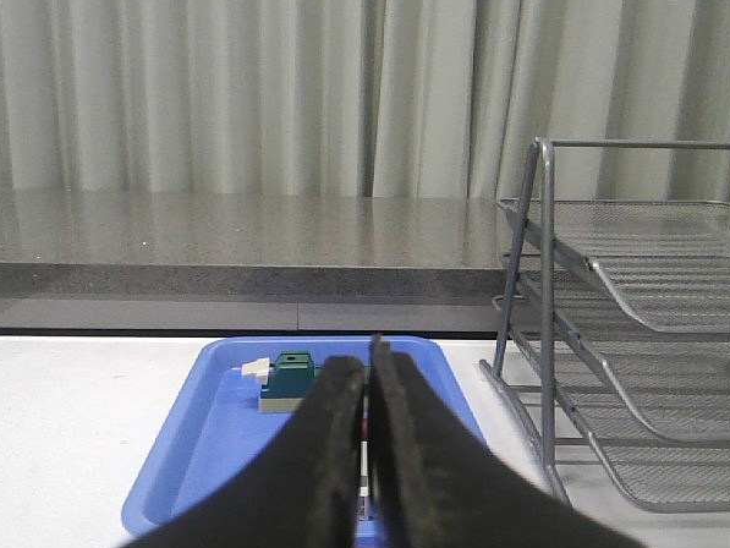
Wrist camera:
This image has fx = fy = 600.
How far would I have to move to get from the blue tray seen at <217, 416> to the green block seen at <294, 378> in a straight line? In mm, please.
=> 79 millimetres
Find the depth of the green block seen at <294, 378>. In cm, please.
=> 57.3 centimetres
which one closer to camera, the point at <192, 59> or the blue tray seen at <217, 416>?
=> The blue tray seen at <217, 416>
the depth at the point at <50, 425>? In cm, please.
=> 56.1 centimetres
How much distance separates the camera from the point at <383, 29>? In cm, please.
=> 123.4 centimetres
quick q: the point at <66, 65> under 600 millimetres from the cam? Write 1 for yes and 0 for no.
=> 0
